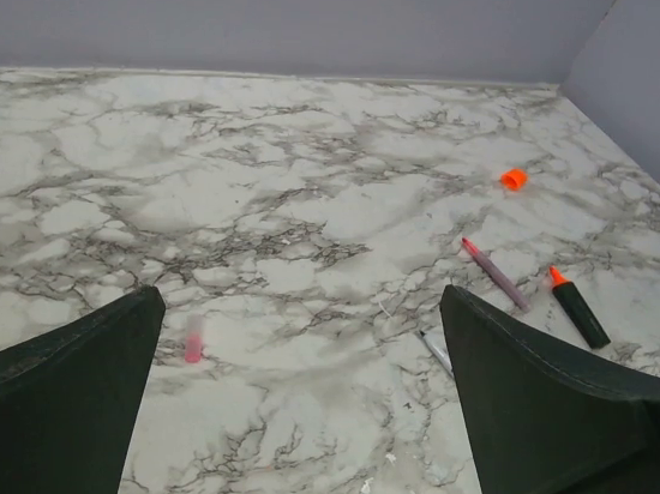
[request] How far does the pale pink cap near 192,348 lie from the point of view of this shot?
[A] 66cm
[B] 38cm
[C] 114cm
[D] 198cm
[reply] [B]
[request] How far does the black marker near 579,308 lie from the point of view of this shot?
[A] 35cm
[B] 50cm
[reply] [B]
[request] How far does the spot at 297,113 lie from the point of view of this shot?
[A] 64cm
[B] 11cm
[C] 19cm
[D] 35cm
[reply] [A]
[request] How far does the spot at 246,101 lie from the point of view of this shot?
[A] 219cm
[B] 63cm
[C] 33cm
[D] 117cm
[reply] [B]
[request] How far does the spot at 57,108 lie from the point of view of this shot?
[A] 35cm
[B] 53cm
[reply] [B]
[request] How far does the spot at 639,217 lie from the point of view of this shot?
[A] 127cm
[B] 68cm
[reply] [B]
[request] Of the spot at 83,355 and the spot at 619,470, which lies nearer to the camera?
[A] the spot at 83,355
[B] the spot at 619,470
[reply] [B]
